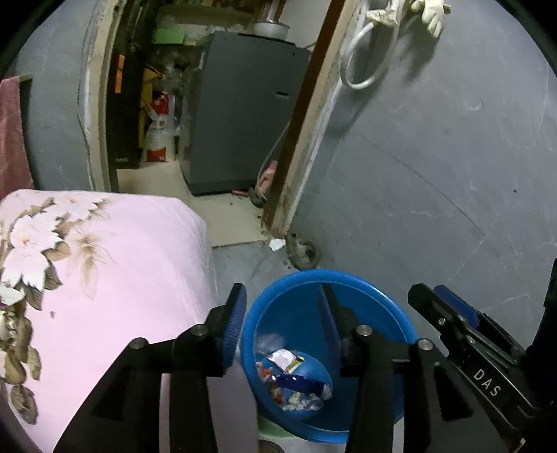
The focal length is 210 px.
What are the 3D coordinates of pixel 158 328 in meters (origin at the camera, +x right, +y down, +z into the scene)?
(-0.083, 0.064, 0.120)

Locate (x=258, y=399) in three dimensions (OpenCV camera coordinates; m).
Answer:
(-0.022, 0.167, 0.171)

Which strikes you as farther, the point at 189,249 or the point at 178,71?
the point at 178,71

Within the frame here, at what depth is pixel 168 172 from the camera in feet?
3.929

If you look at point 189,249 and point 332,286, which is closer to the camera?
point 189,249

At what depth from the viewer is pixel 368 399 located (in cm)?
4.4

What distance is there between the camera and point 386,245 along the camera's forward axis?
625 millimetres

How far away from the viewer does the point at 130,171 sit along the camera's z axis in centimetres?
111.4

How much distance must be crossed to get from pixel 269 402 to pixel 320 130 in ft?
2.503

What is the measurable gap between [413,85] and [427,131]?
0.523ft

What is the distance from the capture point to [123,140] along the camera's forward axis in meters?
0.993

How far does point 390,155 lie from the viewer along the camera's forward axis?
565mm

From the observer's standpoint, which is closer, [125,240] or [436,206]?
[125,240]

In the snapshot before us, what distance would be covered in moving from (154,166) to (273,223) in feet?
3.096

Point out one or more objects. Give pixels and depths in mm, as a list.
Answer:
- blue plastic basin [379, 296]: 330 mm
- crumpled white scrap [277, 244]: 954 mm
- grey appliance [240, 115]: 867 mm
- pink floral sheet [105, 272]: 127 mm

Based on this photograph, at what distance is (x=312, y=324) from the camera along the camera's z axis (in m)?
0.413

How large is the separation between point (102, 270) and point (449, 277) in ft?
2.235

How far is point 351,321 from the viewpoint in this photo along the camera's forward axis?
0.086 meters
